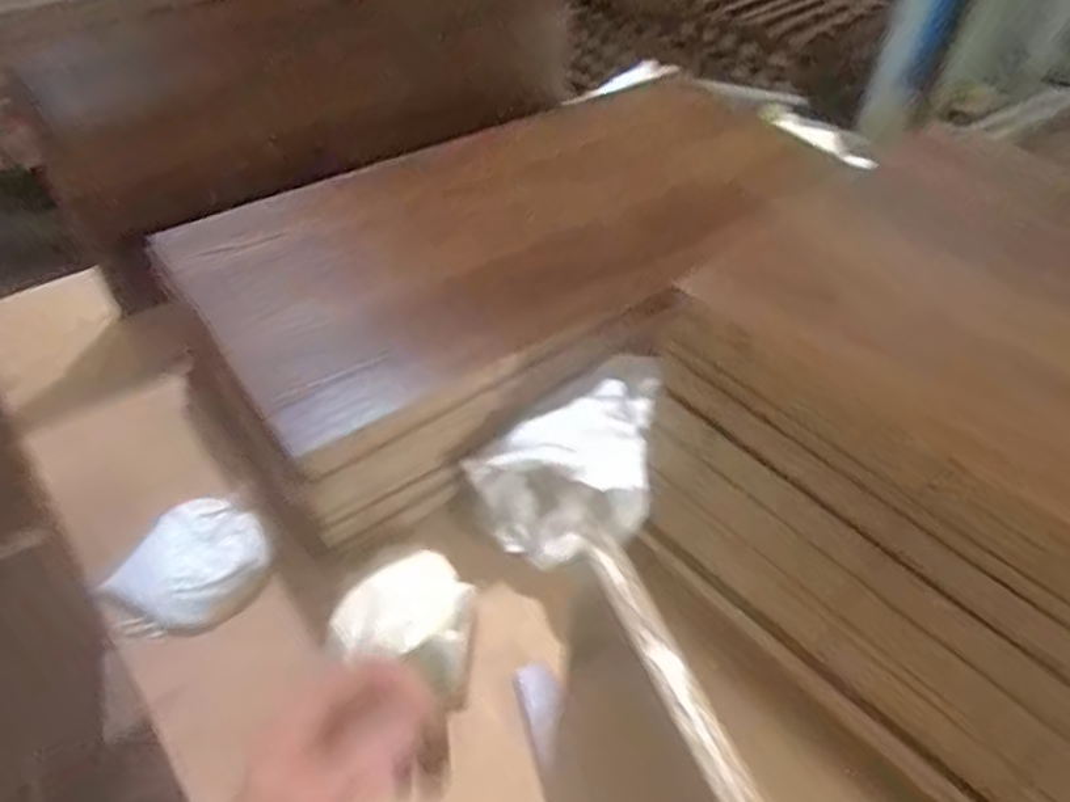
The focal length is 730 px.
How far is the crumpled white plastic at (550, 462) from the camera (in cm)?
65.6
